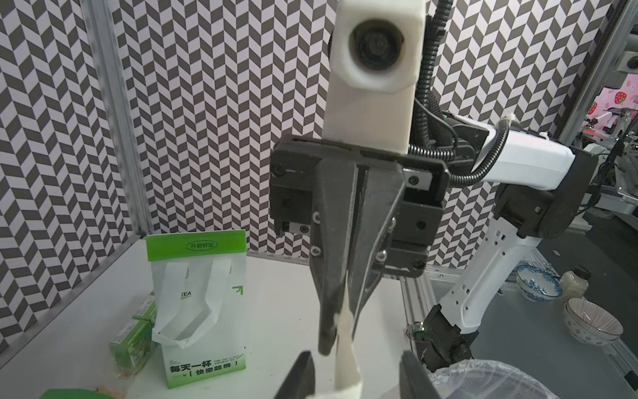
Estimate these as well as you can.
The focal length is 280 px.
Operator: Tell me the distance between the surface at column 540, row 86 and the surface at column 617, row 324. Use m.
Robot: 0.547 m.
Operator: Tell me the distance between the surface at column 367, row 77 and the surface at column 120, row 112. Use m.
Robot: 0.684 m.
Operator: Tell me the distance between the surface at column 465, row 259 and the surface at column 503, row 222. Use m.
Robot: 0.424 m.
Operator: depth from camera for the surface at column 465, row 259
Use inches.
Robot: 30.8 in.
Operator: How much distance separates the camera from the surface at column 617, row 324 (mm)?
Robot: 597 mm.
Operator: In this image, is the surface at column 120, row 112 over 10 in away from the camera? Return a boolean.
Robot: True
